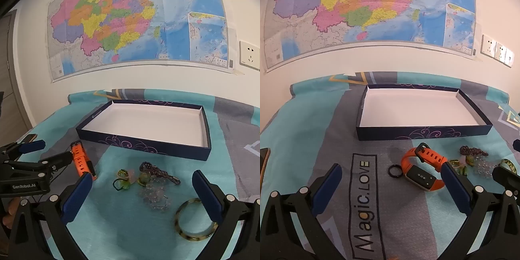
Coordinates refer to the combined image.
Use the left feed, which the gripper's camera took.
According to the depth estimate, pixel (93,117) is 13.5 inches from the camera.
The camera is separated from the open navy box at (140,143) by 8.8 inches.
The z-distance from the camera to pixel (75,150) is 6.8 inches.
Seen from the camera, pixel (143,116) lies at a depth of 13.6 inches.
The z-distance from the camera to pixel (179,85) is 15.1 inches.
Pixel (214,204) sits 2.1 inches from the camera.
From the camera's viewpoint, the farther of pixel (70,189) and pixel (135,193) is pixel (135,193).
